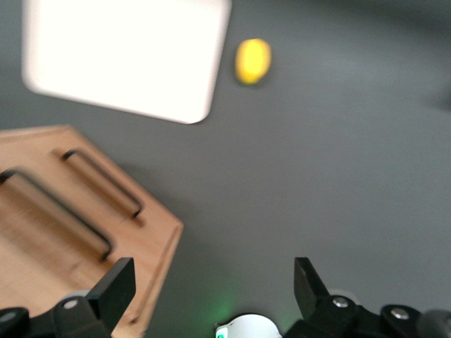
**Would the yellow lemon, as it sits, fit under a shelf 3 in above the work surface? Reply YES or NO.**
YES

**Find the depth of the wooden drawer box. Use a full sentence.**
Along the camera's viewing axis, the wooden drawer box is 14.1 in out.

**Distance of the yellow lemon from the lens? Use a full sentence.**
The yellow lemon sits 20.9 in from the camera.

